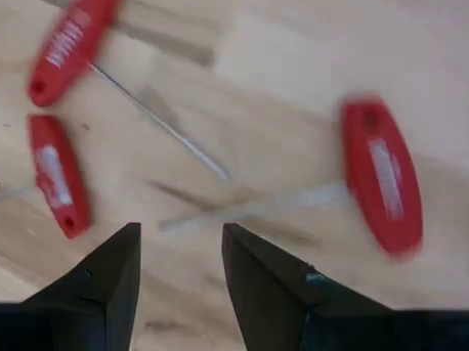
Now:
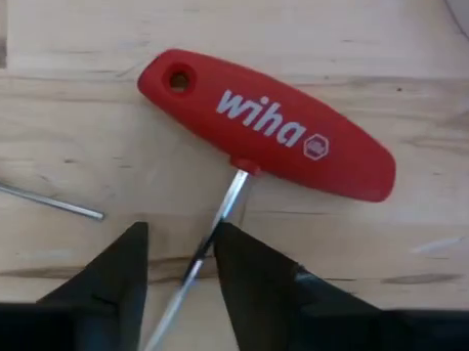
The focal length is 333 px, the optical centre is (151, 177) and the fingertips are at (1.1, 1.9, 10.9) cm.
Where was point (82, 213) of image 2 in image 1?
[214, 170]
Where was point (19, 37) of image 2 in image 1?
[231, 55]
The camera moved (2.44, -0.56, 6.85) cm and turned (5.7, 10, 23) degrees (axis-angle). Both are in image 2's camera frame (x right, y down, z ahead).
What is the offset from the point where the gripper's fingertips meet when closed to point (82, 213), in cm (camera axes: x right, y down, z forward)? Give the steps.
Same point in image 1: (214, 170)
Lens distortion: small
With the camera's turn undone = (214, 170) rotated by (-5.7, -10, -23) degrees = (156, 190)
Parallax in x = 156 − 82 = 74 px
Pixels from centre = 156 − 151 = 5 px
Depth = (focal length × move right − pixels from centre × move ahead) / parallax = (333 × 2.44 − 5 × 6.85) / 74 = (812.52 − 34.25) / 74 = 778.27 / 74 = 10.5 cm
Right of the camera = (x − centre x) × depth / focal length = (82 − 151) × 10.5 / 333 = -2.2 cm
Down from the camera = (y − centre y) × depth / focal length = (213 − 177) × 10.5 / 333 = 1.1 cm
From the fingertips = (right, down, depth) − fingertips = (-2.2, 1.1, 10.5) − (1.1, 1.9, 10.9) = (-3.3, -0.8, -0.4) cm
Would the fingertips close on that exact spot? maybe
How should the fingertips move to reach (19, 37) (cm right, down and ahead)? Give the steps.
Same point in image 1: (231, 55)
Lens distortion: small
With the camera's turn undone = (231, 55) rotated by (-5.7, -10, -23) degrees = (127, 83)
Parallax in x = 127 − 19 = 108 px
Pixels from centre = 127 − 151 = -24 px
Depth = (focal length × move right − pixels from centre × move ahead) / parallax = (333 × 2.44 − (-24) × 6.85) / 108 = (812.52 − (-164.4)) / 108 = 976.92 / 108 = 9.0 cm
Right of the camera = (x − centre x) × depth / focal length = (19 − 151) × 9.0 / 333 = -3.6 cm
Down from the camera = (y − centre y) × depth / focal length = (37 − 177) × 9.0 / 333 = -3.8 cm
From the fingertips = (right, down, depth) − fingertips = (-3.6, -3.8, 9.0) − (1.1, 1.9, 10.9) = (-4.7, -5.7, -1.9) cm
Would the fingertips close on that exact spot? no
